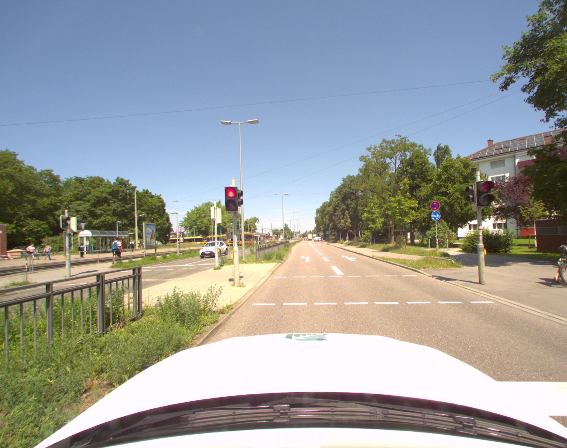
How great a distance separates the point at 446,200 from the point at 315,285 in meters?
25.0

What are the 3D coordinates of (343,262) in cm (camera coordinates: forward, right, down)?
(1503, 364, 227)

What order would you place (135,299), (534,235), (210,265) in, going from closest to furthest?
(135,299) < (210,265) < (534,235)

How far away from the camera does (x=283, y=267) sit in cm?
1311

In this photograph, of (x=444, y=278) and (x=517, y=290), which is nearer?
(x=517, y=290)

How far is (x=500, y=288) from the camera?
20.9ft

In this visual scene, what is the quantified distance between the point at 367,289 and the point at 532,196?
519 inches

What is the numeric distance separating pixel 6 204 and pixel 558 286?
8568cm

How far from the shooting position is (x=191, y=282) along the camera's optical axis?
8.77 metres

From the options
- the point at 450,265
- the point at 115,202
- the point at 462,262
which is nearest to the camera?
the point at 450,265

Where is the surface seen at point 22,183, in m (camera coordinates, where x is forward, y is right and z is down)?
(62.99, -58.44, -8.72)

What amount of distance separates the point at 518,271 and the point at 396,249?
1196cm

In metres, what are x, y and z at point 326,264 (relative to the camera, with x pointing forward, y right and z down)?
(13.82, 2.40, 2.22)

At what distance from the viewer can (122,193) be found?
5911 cm

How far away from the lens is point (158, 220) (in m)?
67.6

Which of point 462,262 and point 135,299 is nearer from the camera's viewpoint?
point 135,299

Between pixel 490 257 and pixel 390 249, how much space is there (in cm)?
869

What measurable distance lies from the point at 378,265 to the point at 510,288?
650 centimetres

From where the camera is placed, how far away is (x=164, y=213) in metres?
78.5

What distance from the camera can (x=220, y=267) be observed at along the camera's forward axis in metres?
12.9

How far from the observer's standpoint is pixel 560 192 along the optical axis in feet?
35.8

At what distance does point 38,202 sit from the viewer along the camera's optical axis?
6518 centimetres

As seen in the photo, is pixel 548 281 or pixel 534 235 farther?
pixel 534 235
